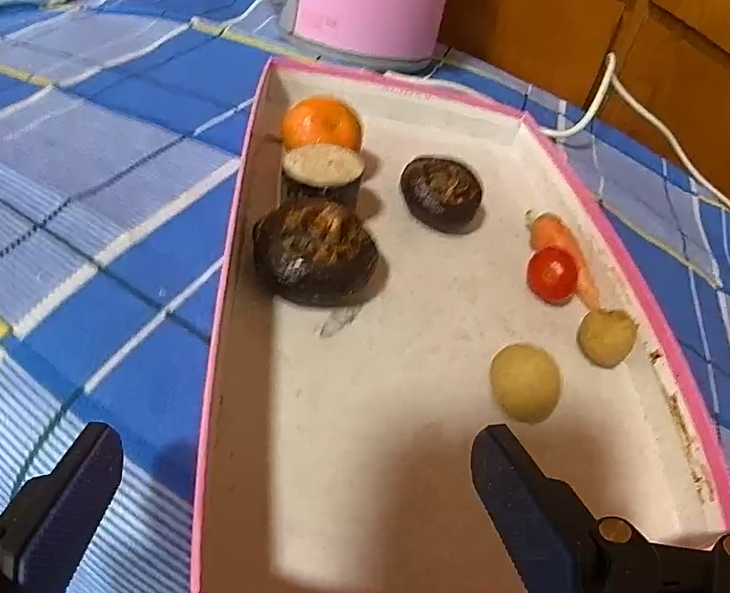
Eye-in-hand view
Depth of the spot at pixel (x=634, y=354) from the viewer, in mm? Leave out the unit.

205

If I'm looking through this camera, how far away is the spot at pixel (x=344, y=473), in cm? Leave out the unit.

14

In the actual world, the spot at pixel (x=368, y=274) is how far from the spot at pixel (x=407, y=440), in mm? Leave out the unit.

63

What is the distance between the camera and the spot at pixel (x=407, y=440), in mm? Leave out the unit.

155

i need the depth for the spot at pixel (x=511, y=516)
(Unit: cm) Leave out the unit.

9

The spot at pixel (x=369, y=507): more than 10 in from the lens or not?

Nope

